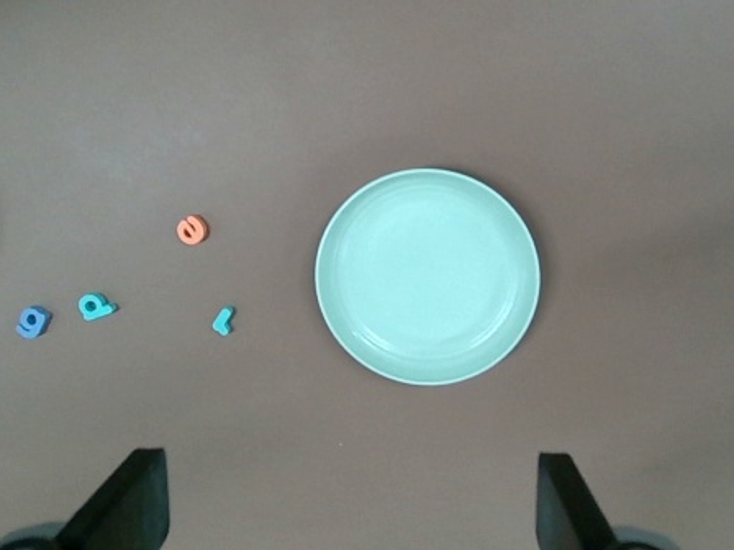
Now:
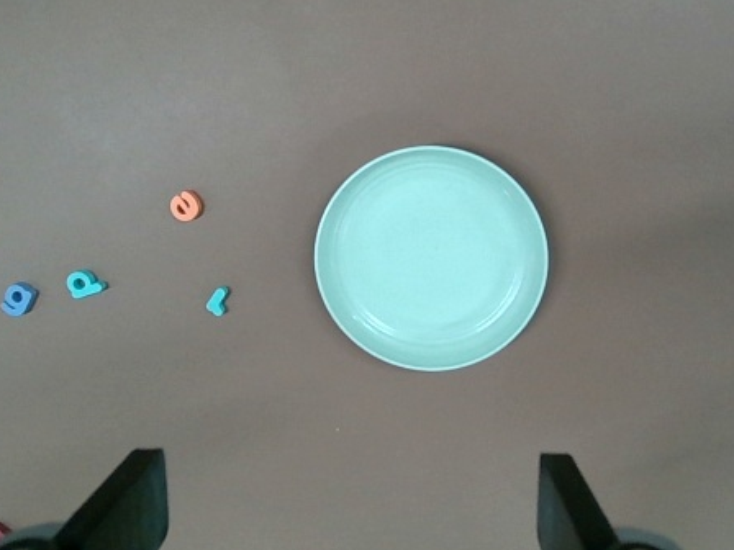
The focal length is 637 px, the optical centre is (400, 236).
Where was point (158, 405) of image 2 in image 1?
[167, 422]
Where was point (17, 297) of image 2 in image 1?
[31, 319]
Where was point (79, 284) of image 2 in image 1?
[90, 306]
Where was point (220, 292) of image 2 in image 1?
[226, 312]
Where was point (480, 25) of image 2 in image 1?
[469, 53]
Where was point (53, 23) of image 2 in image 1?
[65, 59]
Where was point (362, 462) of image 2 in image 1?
[365, 475]
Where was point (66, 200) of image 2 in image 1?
[78, 226]
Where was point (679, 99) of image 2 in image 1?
[661, 119]
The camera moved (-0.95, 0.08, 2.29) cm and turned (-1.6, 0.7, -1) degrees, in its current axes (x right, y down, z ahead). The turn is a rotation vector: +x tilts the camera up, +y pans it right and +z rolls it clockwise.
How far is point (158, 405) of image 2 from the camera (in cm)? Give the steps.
In image 1: (167, 422)
Lens distortion: small
Corrected for the turn = (167, 422) rotated by (1.6, -0.7, 1) degrees = (157, 400)
Disparity in y = 400 - 405 = -5 px, too small to triangulate
Estimated depth ≈ 62.2 cm
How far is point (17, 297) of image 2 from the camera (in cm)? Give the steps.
In image 1: (31, 319)
Lens distortion: small
Corrected for the turn = (31, 319) rotated by (1.6, -0.7, 1) degrees = (20, 295)
Disparity in x = 20 - 17 = 3 px, too small to triangulate
Estimated depth ≈ 60.6 cm
